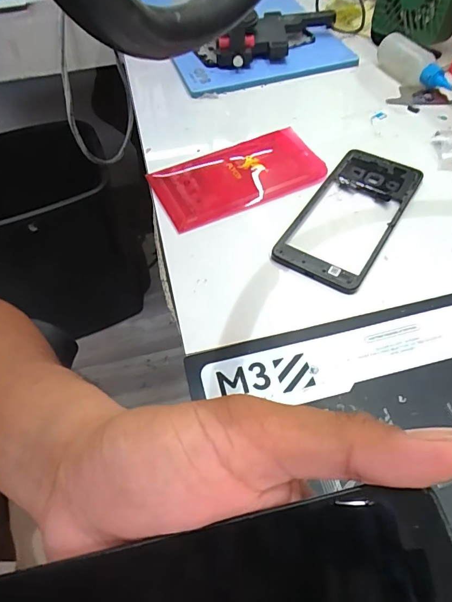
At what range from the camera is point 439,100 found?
1.556 feet

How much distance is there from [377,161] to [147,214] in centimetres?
103.9

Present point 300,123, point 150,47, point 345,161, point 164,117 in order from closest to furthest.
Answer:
point 150,47 < point 345,161 < point 300,123 < point 164,117

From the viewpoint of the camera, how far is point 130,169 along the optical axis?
1.203 meters

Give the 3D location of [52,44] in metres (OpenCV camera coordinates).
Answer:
(-0.274, -0.405, 0.652)

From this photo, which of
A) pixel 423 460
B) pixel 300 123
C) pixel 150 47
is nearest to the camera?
pixel 423 460

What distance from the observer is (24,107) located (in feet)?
3.522

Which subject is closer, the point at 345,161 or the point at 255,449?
the point at 255,449

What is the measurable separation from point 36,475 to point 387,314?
249 millimetres

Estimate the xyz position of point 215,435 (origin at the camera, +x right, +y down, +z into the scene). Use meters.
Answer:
(-0.003, 0.040, 0.125)

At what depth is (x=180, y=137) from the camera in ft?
4.238

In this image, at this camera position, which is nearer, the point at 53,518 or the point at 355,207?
the point at 53,518

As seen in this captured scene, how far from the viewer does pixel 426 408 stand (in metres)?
0.265

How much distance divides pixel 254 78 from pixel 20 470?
0.482 m

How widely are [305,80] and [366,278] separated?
332 millimetres

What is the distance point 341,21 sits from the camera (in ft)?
1.968

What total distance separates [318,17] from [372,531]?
1.920ft

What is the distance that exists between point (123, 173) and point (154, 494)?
1217mm

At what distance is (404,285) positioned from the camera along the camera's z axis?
0.323 m

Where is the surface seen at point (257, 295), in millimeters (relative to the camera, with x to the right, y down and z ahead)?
(25, -4, 327)

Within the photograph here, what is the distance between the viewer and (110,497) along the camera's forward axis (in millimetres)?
131

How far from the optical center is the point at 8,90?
1045 millimetres

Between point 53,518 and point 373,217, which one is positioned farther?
point 373,217
